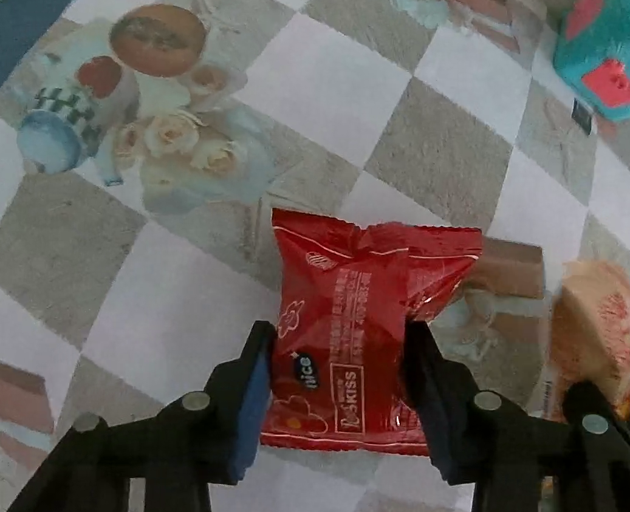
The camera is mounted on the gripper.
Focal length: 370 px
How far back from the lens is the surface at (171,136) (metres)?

0.141 m.

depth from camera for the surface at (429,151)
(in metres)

0.163 m.

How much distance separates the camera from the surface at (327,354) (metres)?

0.098 m.

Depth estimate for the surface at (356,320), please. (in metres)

0.098 m.

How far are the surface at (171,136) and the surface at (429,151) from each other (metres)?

0.116 m.

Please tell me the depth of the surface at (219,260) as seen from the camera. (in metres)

0.141 m.

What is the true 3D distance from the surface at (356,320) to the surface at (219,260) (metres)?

0.067 m.

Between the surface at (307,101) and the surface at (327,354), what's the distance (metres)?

0.110 m.

